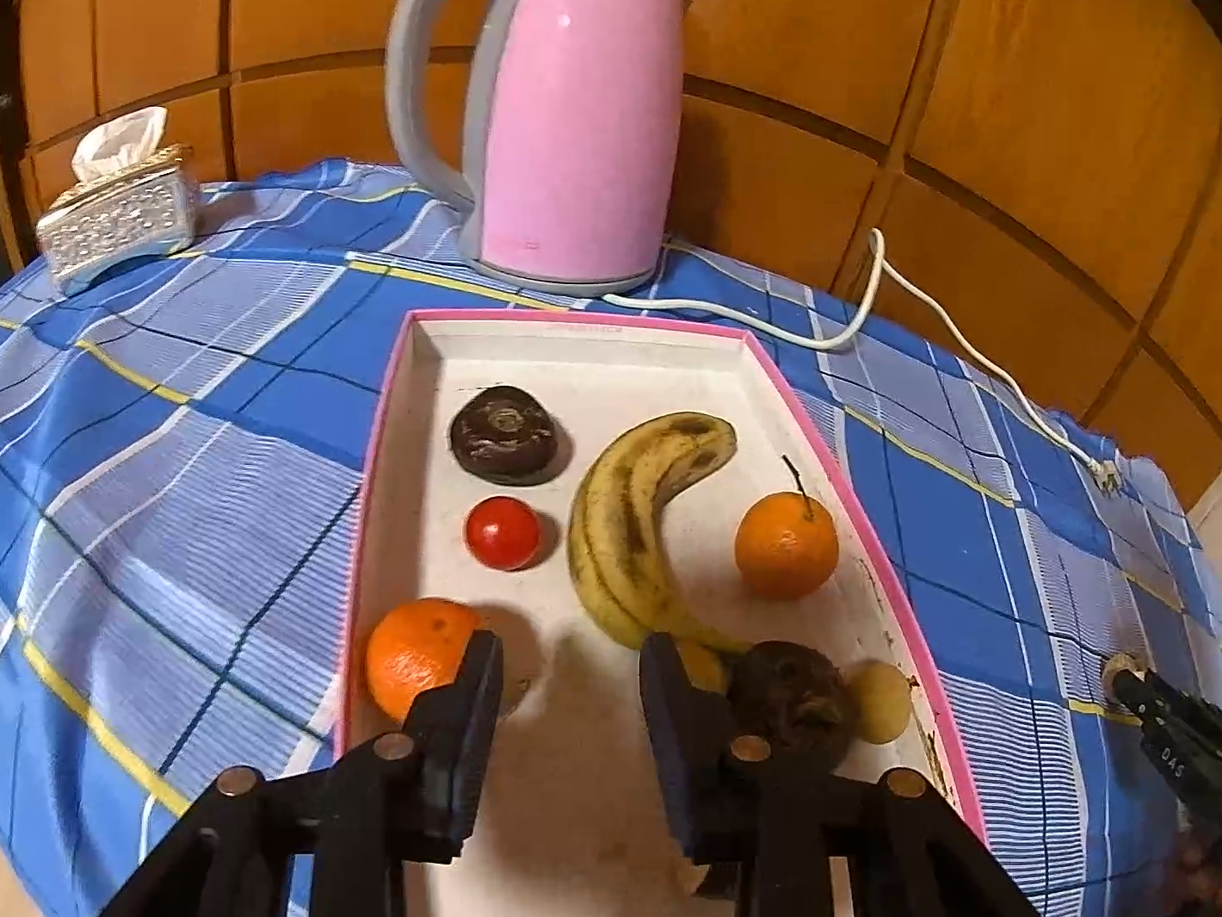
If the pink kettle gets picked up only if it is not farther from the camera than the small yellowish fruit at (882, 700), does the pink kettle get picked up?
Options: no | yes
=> no
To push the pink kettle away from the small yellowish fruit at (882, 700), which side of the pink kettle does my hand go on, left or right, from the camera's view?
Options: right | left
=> right
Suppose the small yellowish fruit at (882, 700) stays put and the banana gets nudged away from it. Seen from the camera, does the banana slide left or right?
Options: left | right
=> left
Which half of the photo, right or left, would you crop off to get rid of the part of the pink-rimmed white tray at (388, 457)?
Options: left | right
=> left
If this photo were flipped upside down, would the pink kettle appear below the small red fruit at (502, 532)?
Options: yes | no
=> yes
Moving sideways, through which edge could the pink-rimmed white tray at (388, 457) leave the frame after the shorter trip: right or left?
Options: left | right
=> left
